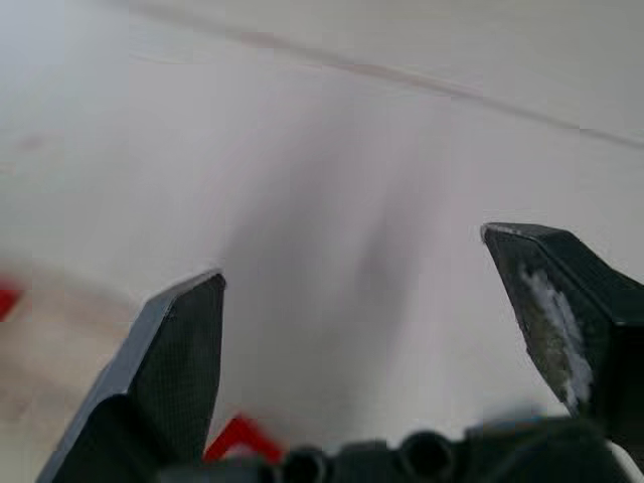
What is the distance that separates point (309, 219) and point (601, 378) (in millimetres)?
140

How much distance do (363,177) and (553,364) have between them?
0.453ft

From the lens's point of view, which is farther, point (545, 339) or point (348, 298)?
point (348, 298)

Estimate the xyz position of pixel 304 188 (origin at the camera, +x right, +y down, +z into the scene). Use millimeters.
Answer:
(-6, -26, 195)

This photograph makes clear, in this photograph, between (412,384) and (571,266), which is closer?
(571,266)

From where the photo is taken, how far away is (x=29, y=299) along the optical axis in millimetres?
165

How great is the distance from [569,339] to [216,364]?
6.9cm

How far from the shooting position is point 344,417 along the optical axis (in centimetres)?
14.9

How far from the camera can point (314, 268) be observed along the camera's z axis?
0.177m

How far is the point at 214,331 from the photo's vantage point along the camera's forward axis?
9.0cm

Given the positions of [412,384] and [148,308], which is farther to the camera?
[412,384]

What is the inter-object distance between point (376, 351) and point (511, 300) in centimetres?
8.2

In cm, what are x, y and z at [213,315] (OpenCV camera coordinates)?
(-2.4, 1.7, 9.1)

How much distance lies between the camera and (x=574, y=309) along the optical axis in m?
0.064

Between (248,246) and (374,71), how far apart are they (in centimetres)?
13.0

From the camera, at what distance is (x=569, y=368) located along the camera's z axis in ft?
0.224

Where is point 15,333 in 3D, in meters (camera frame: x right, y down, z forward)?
(-0.123, 0.038, 0.160)

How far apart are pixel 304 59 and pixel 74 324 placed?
0.598ft

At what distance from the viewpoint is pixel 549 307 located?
71 millimetres

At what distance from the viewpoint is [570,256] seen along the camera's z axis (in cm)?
6.9

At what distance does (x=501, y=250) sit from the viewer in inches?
3.44
